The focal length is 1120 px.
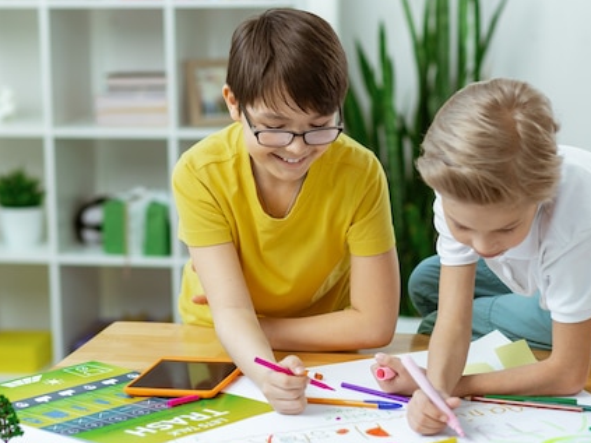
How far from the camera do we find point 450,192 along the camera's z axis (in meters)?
1.55

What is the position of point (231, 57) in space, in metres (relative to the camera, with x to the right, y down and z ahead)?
(-0.11, -0.27, 1.85)

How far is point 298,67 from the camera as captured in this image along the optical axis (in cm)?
176

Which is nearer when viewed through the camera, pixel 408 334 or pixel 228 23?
pixel 408 334

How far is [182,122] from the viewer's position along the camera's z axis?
11.9 feet

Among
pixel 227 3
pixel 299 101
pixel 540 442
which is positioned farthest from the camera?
pixel 227 3

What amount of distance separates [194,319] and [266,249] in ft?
0.82

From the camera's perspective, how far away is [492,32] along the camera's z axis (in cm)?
349

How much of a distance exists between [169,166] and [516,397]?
2.29 metres

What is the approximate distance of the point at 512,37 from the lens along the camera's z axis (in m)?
3.62

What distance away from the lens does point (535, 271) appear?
1779 mm

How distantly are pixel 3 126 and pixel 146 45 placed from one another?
1.85 feet

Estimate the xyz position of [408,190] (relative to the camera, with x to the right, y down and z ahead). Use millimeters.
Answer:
(355, -97, 3541)

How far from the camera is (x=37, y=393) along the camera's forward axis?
166cm

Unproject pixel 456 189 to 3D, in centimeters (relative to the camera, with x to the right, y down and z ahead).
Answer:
(22, -4, 153)

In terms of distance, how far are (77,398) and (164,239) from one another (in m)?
2.00

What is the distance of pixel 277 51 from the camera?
5.86 feet

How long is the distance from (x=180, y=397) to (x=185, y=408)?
3 centimetres

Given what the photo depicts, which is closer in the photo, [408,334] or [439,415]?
[439,415]

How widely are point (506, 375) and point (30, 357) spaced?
2.43 meters

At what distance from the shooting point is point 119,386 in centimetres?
169

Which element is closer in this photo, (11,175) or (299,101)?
(299,101)

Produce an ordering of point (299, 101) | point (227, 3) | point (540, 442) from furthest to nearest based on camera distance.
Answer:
point (227, 3) > point (299, 101) > point (540, 442)
